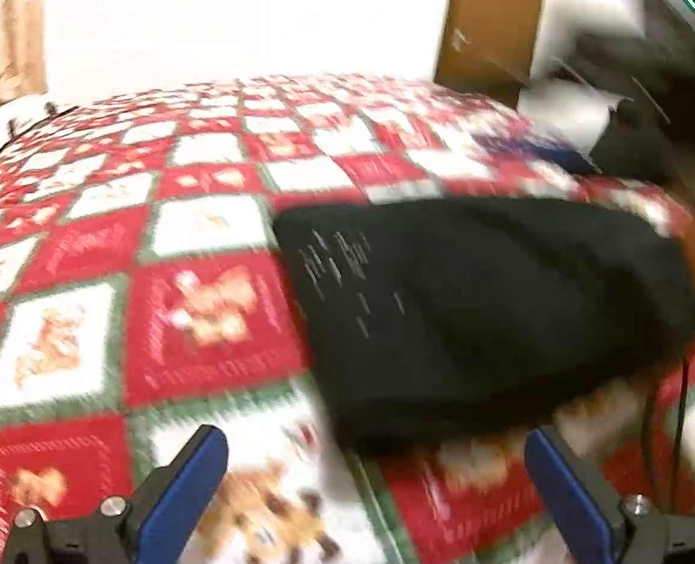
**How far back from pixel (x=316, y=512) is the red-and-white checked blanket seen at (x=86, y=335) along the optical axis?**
1.6 inches

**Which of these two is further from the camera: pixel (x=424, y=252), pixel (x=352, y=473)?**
pixel (x=424, y=252)

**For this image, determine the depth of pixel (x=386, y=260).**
7.0 inches

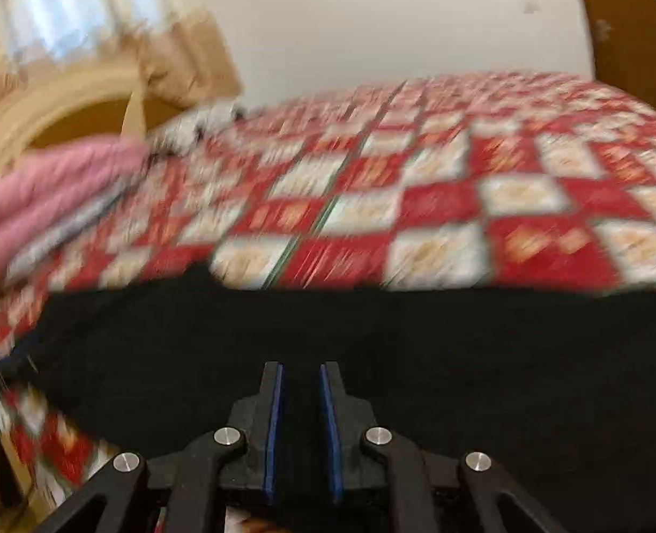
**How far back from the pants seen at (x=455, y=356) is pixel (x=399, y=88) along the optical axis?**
36.5 inches

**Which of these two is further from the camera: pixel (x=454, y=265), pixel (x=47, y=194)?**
pixel (x=47, y=194)

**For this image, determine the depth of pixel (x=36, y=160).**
21.3 inches

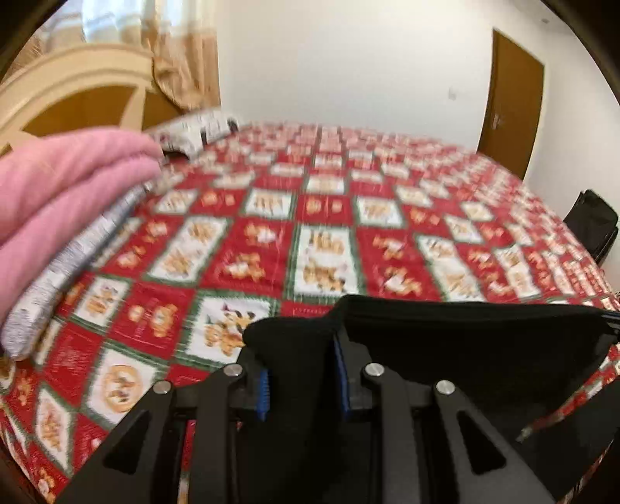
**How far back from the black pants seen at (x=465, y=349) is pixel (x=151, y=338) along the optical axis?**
3.0 inches

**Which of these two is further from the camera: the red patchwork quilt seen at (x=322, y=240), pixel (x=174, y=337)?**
the red patchwork quilt seen at (x=322, y=240)

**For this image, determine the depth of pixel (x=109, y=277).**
10.3 inches

